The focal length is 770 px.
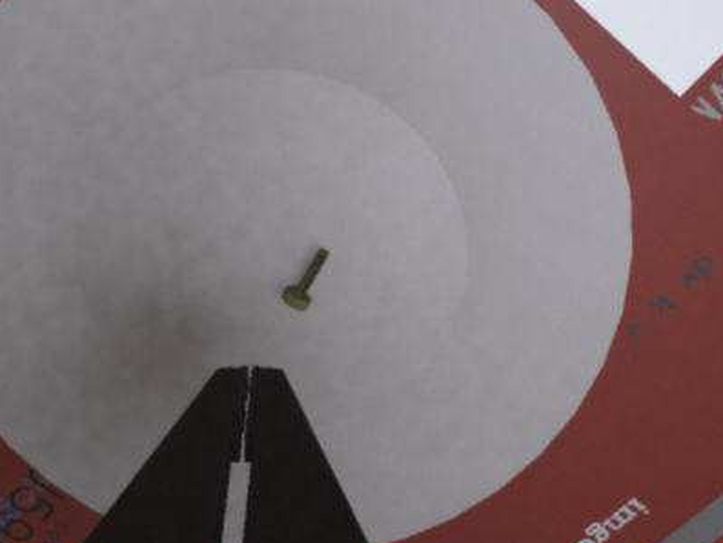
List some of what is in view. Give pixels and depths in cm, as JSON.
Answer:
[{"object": "bolt", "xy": [299, 292], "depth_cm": 25.4}, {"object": "plate", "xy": [252, 152], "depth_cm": 24.1}]

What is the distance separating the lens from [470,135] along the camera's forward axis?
238 millimetres

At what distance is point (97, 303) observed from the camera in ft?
0.850

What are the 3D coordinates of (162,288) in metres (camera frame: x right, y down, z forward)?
(-0.067, 0.006, 0.258)

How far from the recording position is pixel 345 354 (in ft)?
0.889

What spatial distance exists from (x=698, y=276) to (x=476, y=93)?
102 millimetres

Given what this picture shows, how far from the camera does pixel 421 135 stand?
0.241 m

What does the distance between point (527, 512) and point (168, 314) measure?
157 millimetres

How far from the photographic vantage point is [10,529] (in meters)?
0.301

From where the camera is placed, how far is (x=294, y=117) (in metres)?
0.237

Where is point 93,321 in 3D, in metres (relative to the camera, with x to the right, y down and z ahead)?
(-0.093, 0.017, 0.262)

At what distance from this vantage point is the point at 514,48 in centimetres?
22.4

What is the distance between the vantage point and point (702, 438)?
295 millimetres
